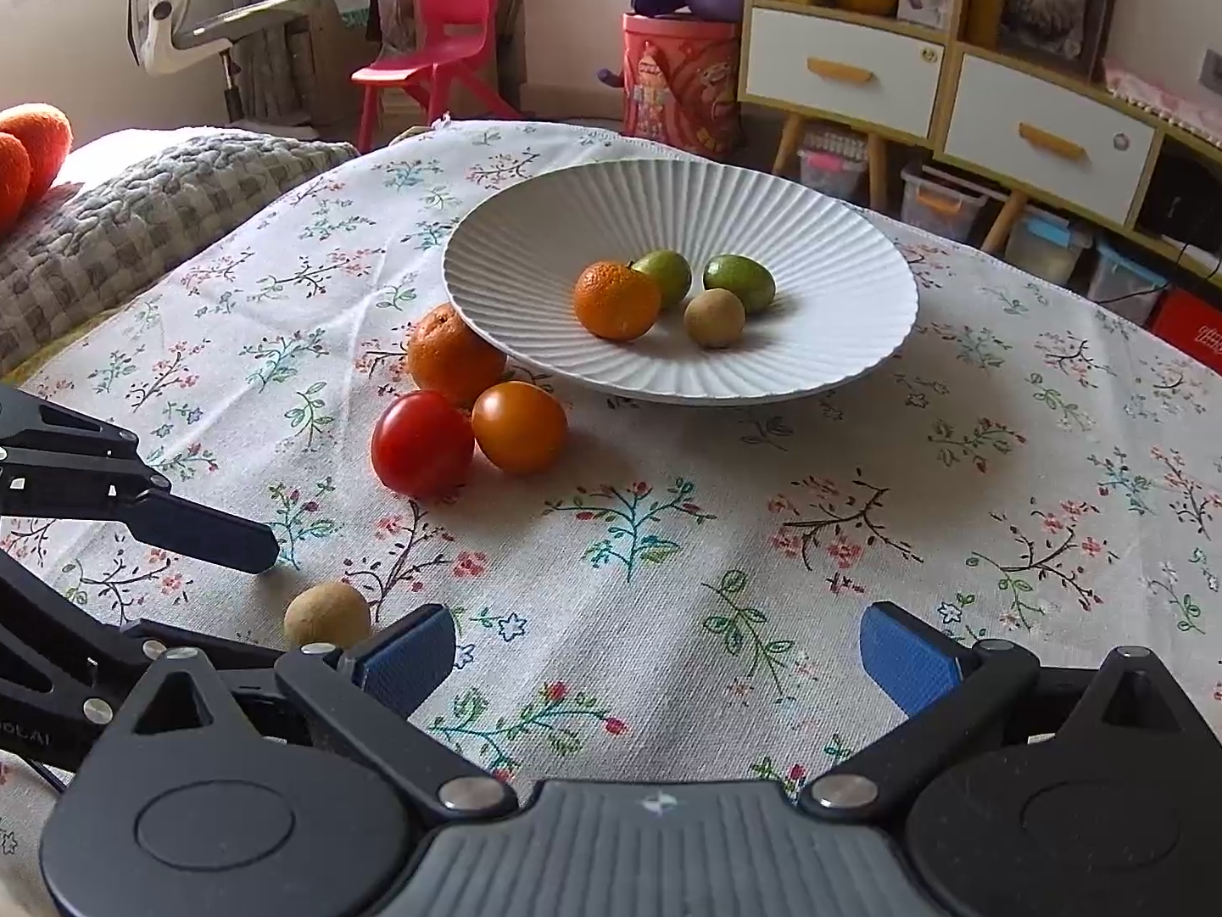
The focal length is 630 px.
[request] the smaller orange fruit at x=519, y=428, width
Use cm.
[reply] 3.2
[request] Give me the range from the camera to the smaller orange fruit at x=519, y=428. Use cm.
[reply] 21.0
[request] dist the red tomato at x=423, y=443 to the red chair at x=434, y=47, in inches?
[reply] 59.6
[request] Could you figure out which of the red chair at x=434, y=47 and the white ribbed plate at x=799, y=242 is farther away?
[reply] red chair
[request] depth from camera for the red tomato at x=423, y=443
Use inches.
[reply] 7.9
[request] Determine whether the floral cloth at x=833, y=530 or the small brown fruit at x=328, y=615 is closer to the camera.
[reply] small brown fruit
